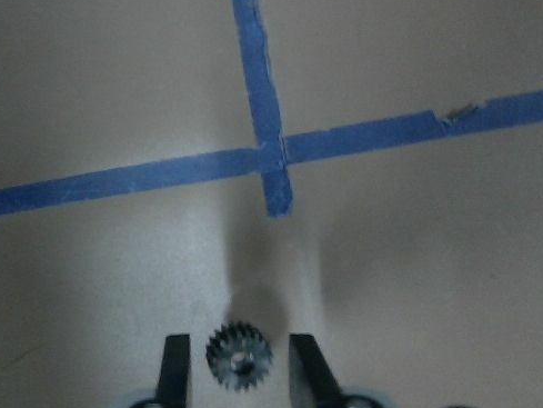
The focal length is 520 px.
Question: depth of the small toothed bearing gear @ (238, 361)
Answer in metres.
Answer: 0.191 metres.

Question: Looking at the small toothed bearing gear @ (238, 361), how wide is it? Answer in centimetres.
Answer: 2.5 centimetres.

